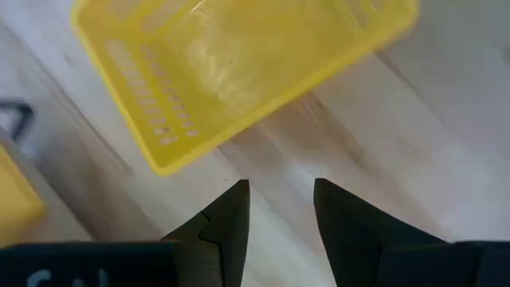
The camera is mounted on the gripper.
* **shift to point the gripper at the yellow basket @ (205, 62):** 4.9 cm left, then 4.8 cm up.
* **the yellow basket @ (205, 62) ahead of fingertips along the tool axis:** 10.3 cm.
